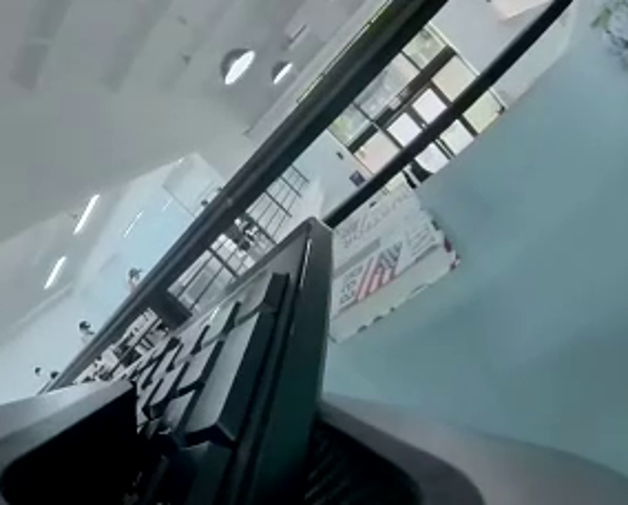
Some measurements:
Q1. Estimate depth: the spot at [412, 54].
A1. Approx. 618.3 cm.

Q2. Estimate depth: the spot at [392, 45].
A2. Approx. 59.1 cm.

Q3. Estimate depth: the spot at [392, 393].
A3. Approx. 29.1 cm.

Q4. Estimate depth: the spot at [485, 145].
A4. Approx. 51.3 cm.

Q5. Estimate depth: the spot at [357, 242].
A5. Approx. 51.9 cm.

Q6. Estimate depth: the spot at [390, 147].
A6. Approx. 712.4 cm.

